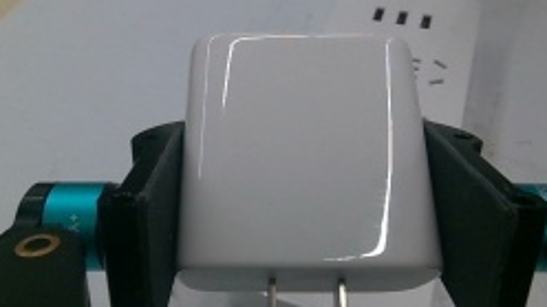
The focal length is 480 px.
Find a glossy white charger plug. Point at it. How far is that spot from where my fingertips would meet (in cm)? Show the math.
Where the fingertips would meet: at (299, 186), depth ≈ 11.4 cm
Glossy white charger plug: at (307, 217), depth ≈ 8.8 cm
Forward = object depth - fingertip depth = 8.8 - 11.4 = -2.6 cm
Right of the fingertips ≈ -0.1 cm
Down from the fingertips ≈ 0.4 cm
Distance = sqrt(forward^2 + right^2 + down^2) = sqrt((-2.6)^2 + (-0.1)^2 + 0.4^2) = 2.6 cm
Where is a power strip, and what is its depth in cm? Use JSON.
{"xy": [424, 16], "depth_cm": 28.6}
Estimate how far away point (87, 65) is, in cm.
33.2
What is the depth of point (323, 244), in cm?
8.6
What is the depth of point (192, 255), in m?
0.087
